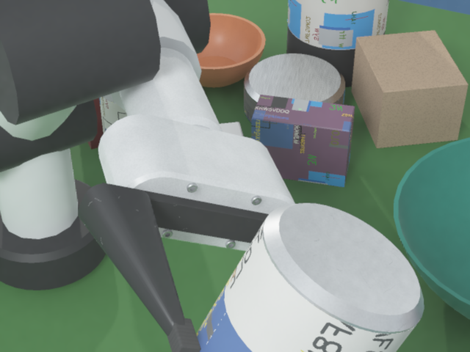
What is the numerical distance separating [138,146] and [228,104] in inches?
15.69

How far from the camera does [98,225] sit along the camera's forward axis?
1.281ft

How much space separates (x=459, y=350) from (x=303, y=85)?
268mm

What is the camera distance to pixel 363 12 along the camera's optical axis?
0.791 m

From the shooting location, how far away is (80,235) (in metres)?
0.643

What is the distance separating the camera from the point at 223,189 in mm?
427

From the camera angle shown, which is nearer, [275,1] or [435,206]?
[435,206]

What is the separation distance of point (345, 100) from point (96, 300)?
30.2 centimetres

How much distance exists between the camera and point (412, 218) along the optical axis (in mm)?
655

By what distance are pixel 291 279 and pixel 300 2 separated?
52.0cm

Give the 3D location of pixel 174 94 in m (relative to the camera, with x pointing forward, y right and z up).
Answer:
(0.472, -0.031, 0.041)

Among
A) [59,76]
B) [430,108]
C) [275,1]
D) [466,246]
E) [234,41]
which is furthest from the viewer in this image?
[275,1]

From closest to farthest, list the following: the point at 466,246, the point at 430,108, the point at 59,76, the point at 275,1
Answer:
the point at 59,76, the point at 466,246, the point at 430,108, the point at 275,1

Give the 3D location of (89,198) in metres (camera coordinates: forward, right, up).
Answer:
(0.395, -0.061, -0.009)

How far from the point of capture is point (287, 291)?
1.039 ft

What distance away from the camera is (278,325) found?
1.055 ft

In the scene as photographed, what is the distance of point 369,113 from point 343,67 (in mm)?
64

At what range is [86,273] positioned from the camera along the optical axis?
25.79 inches

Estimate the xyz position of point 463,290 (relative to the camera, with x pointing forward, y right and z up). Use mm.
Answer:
(643, 157, -79)

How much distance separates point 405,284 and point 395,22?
2.037 ft

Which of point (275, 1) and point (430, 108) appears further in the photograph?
point (275, 1)

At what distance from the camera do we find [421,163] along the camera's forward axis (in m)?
0.668
